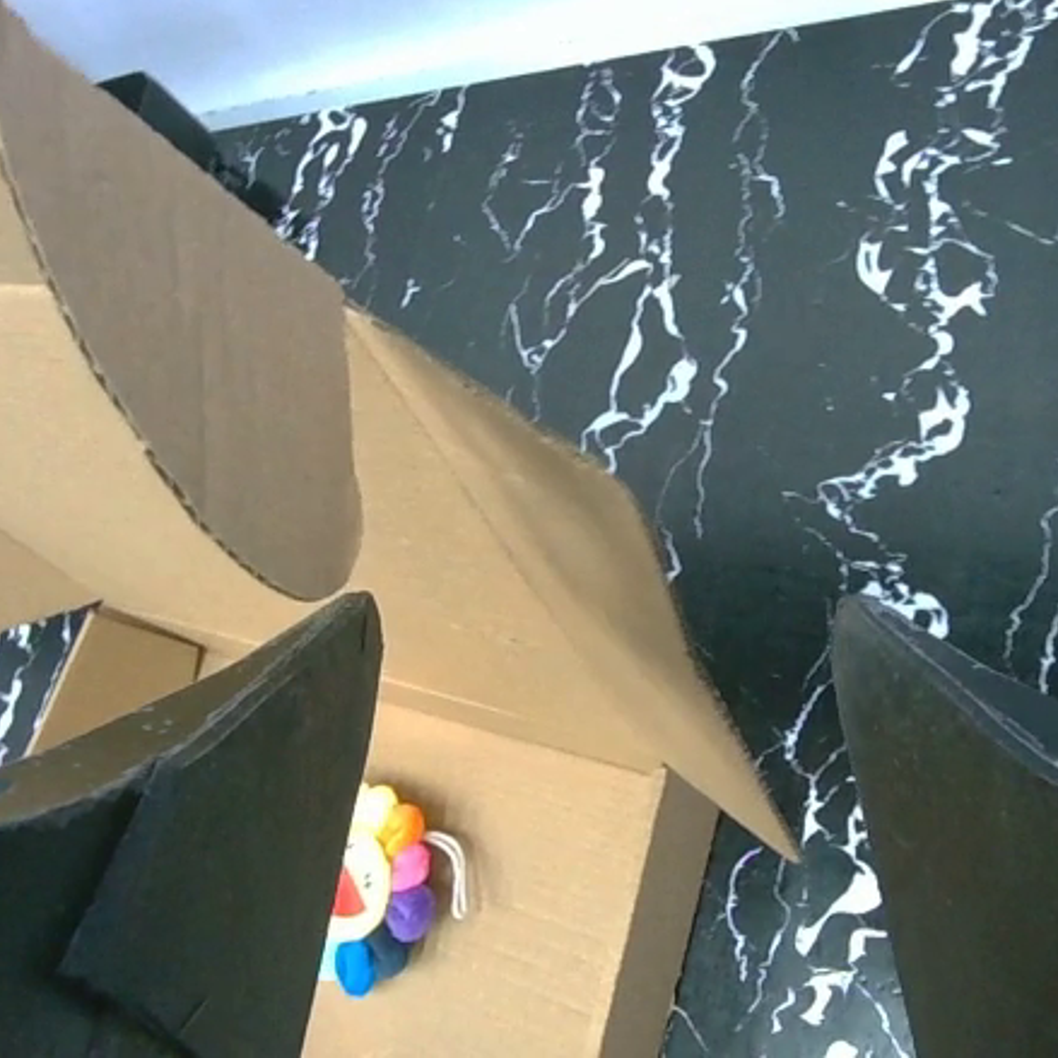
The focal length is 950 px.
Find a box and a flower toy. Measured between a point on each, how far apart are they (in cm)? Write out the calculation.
Box: at (22, 478), depth ≈ 28.3 cm
Flower toy: at (381, 912), depth ≈ 33.3 cm
Gap across the image ≈ 18.1 cm
Depth gap = 33.3 - 28.3 = 5.0 cm
Straight-line distance = √(gap across the image² + depth gap²) = √(18.1² + 5.0²) = 18.8 cm
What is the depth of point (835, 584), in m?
0.336
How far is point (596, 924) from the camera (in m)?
0.322
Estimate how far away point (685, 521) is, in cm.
36.7
